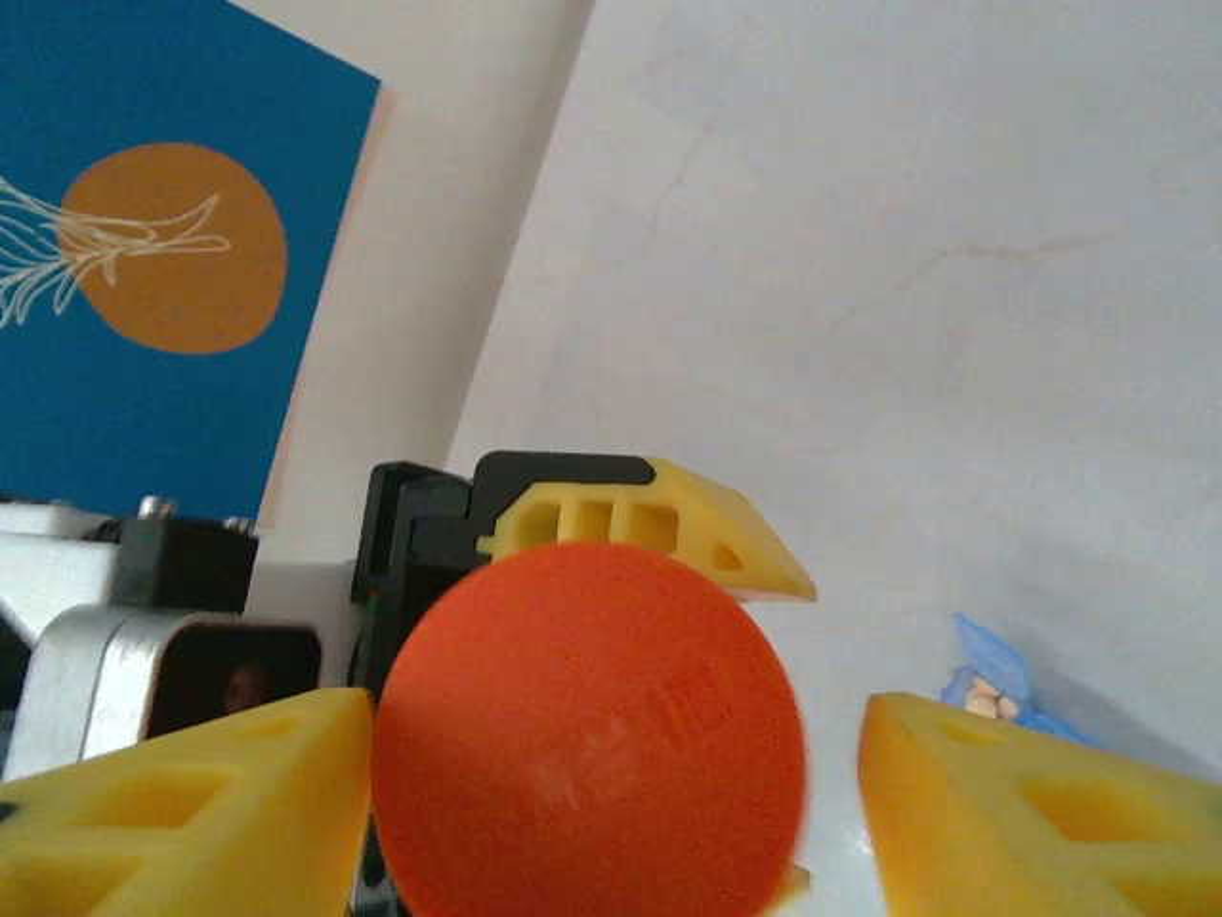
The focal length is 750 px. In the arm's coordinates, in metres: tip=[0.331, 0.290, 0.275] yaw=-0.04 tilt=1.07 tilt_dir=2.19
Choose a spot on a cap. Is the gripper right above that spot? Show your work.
Cap: at (589, 734)
Going straight down, the gripper lands at: (618, 726)
Gap right in the image: about 0.010 m (measured in the arm's xy plane; from this camera angle, the point appears left of the landing spot)
Gap up in the image: about 0.000 m
Image right, in the arm's axes = (cos(yaw), sin(yaw)) = (cos(-0.04), sin(-0.04)) = (0.999, -0.040)
Image up, in the arm's axes = (-sin(yaw), cos(yaw)) = (0.040, 0.999)
Move = gap right * image right + gap up * image up = 0.010 * (0.999, -0.040) + 0.000 * (0.040, 0.999) = (0.010, 0.000) m
New position = tip + move = (0.331, 0.290) + (0.010, 0.000) = (0.341, 0.290) m
Distance to move = sqrt(0.010^2 + 0.000^2) = 0.010 m
Lined up (within 0.02 m)? 0.010 < 0.02, so yes
